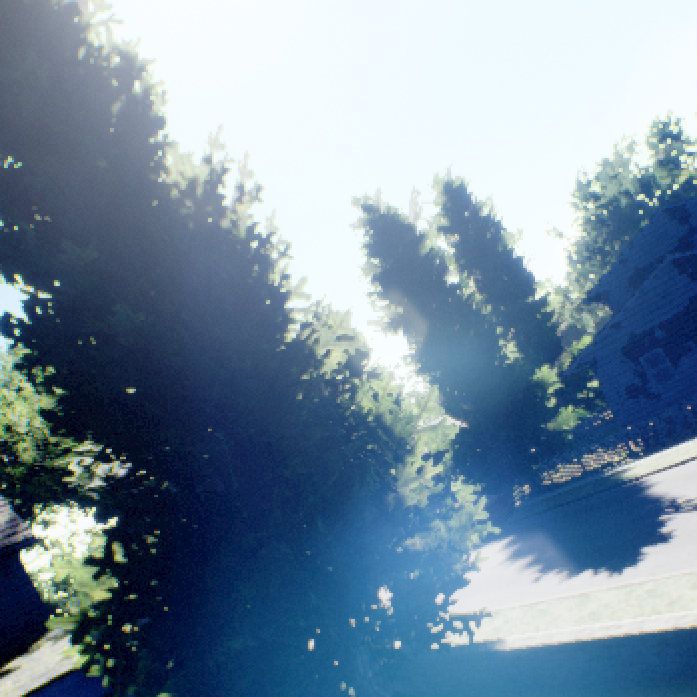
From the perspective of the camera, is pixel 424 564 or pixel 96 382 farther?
pixel 424 564

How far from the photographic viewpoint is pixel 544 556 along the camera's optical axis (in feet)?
53.0

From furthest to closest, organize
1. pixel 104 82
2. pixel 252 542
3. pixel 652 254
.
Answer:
pixel 652 254 → pixel 104 82 → pixel 252 542

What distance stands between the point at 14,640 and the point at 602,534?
1520 centimetres

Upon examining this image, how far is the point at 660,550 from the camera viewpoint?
11.5m

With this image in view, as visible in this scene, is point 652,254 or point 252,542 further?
point 652,254

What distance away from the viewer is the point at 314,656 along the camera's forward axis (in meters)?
9.17

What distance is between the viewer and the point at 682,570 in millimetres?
9883

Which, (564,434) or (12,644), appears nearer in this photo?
(12,644)

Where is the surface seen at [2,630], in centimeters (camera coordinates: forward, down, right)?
(1673, 723, -860)

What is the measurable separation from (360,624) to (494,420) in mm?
19544

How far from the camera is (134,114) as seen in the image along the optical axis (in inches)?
492

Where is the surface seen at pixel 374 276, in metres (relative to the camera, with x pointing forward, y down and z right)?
(29.45, -3.01, 1.37)

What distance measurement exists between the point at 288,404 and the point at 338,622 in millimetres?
3215

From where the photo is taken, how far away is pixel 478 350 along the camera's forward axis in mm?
28768

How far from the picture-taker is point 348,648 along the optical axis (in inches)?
409

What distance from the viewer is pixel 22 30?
12440 millimetres

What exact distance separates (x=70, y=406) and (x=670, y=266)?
932 inches

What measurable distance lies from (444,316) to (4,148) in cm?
2006

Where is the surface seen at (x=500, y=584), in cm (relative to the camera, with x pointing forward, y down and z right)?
(1578, 624, 403)

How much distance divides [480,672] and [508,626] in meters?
2.76

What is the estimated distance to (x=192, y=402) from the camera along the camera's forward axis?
10.6m

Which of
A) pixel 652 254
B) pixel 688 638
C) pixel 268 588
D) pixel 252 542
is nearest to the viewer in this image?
pixel 688 638
